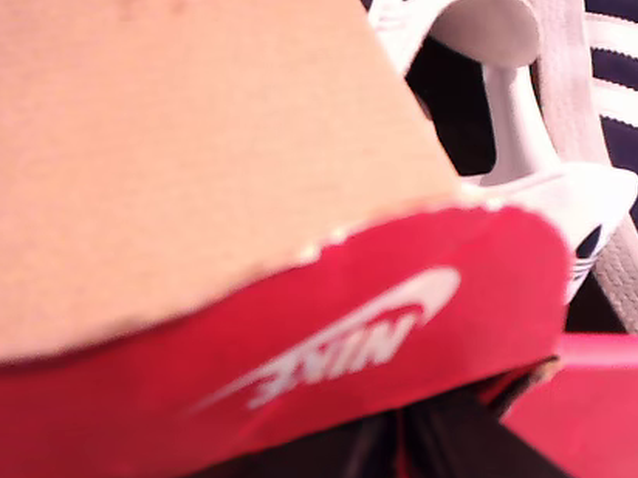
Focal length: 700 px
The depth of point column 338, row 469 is 9 cm.
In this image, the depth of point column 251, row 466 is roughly 9 cm.
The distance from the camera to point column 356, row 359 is 9 cm.
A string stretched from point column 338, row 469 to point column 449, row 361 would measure 2 cm.
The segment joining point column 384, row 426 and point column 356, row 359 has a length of 2 cm.
